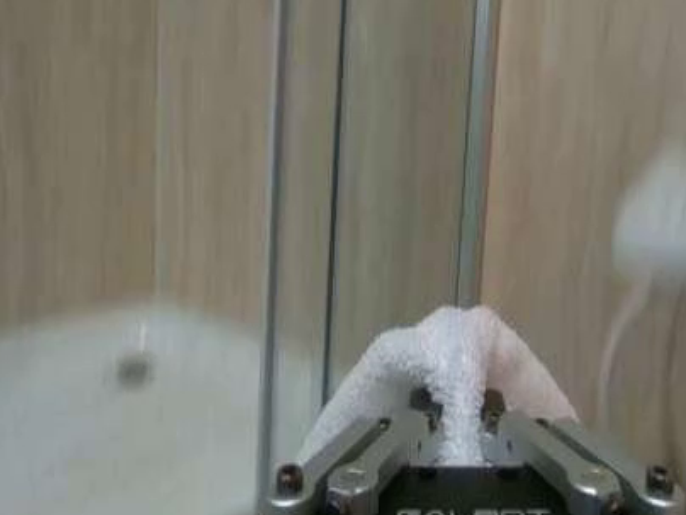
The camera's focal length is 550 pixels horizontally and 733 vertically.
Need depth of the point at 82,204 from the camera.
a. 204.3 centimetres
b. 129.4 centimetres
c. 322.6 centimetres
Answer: b. 129.4 centimetres
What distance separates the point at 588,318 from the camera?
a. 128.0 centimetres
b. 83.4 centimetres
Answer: b. 83.4 centimetres
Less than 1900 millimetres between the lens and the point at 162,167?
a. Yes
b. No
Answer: a. Yes
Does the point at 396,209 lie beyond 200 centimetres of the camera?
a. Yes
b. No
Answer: b. No
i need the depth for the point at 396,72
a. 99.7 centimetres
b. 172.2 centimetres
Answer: a. 99.7 centimetres
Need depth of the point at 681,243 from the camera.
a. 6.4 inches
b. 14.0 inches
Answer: b. 14.0 inches
